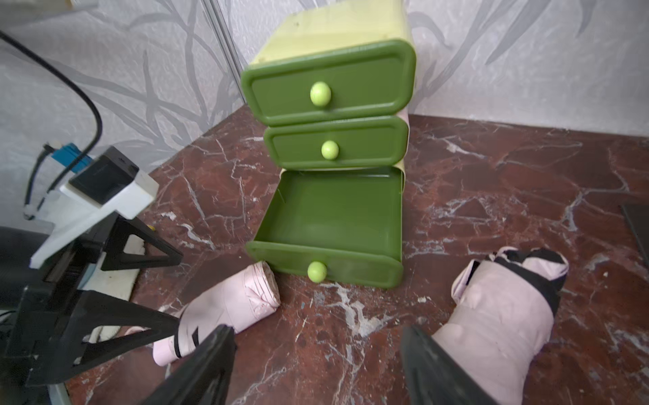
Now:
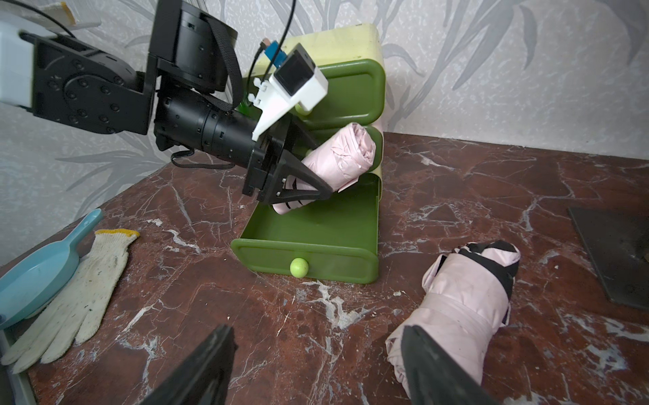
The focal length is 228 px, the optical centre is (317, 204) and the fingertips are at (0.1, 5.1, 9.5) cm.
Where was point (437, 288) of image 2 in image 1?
[471, 301]
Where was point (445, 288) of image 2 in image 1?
[480, 302]
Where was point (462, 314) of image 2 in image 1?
[500, 334]
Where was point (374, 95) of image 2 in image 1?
[402, 80]
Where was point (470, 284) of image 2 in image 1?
[510, 300]
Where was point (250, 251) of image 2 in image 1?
[266, 253]
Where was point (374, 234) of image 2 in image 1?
[397, 237]
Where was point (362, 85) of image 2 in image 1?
[388, 70]
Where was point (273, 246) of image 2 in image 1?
[289, 249]
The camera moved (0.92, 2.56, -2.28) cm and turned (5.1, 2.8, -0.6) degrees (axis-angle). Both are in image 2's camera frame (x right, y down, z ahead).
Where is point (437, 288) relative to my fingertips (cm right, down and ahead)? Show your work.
Match in image 1: (471, 301)
Lens distortion: small
Corrected for the turn = (471, 301) rotated by (-5.1, -2.8, 0.6) degrees = (460, 324)
Disparity in y = 324 - 288 = 36 px
Pixels from centre = 324 - 204 = 120 px
Depth = (focal length · move down - pixels from centre · move ahead) / disparity = (228 · 2.56 - 120 · (-2.28)) / 36 = (583.68 - (-273.6)) / 36 = 857.28 / 36 = 23.8 cm
Right of the camera ≈ 12.6 cm
Down from the camera ≈ 8.2 cm
From the fingertips = (right, down, depth) - fingertips = (12.6, 8.2, 23.8) - (0.1, 5.1, 9.5) = (12.5, 3.1, 14.3) cm
Between the fingers? no
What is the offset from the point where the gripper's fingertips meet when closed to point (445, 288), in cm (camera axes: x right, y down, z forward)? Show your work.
Match in image 1: (480, 302)
Lens distortion: small
Corrected for the turn = (480, 302) rotated by (-5.1, -2.8, 0.6) degrees = (469, 325)
Disparity in y = 325 - 288 = 37 px
Pixels from centre = 325 - 204 = 121 px
Depth = (focal length · move down - pixels from centre · move ahead) / disparity = (228 · 2.56 - 121 · (-2.28)) / 37 = (583.68 - (-275.88)) / 37 = 859.56 / 37 = 23.2 cm
Right of the camera ≈ 13.1 cm
Down from the camera ≈ 8.0 cm
From the fingertips = (right, down, depth) - fingertips = (13.1, 8.0, 23.2) - (0.1, 5.1, 9.5) = (13.0, 2.9, 13.7) cm
Between the fingers? no
